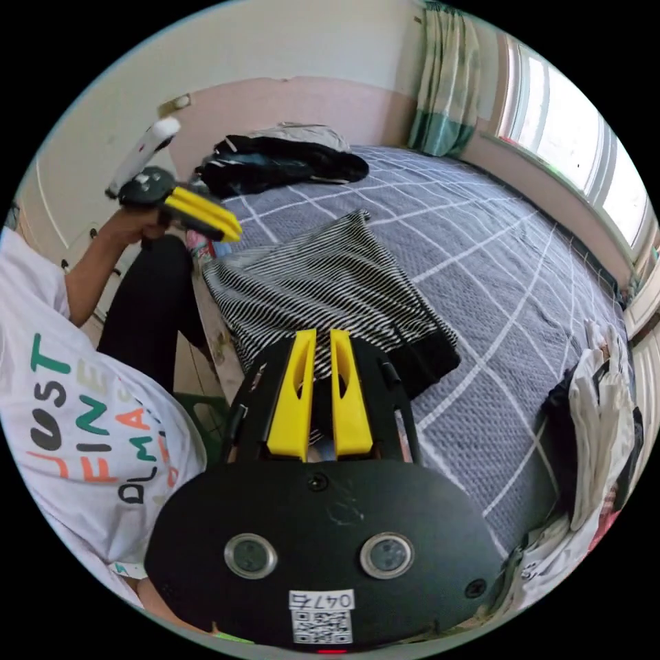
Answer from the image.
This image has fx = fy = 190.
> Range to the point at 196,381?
65.0 centimetres
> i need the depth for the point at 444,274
31.1 centimetres
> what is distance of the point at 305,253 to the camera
29.6 centimetres
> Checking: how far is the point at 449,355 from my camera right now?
20.1 centimetres
